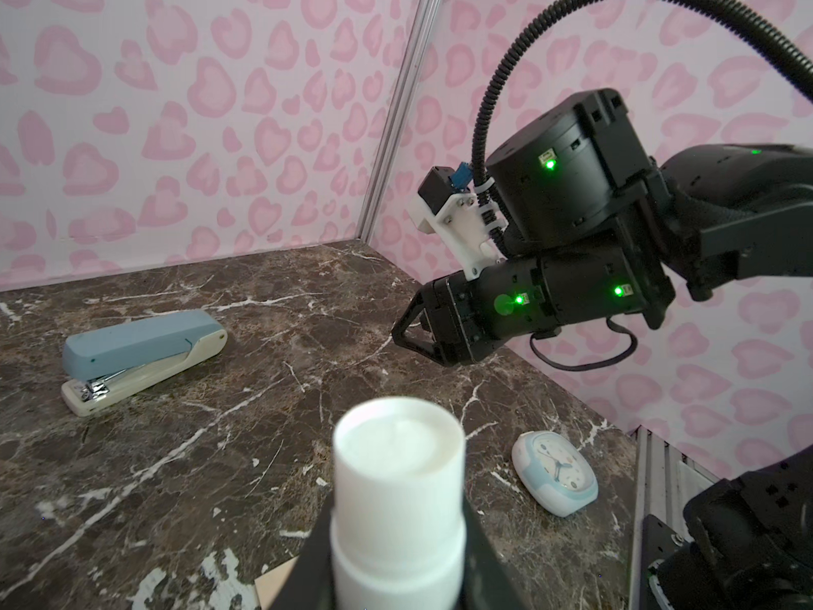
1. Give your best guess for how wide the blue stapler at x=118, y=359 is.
About 6.8 cm.
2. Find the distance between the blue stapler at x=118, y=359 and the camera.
About 32.4 cm.
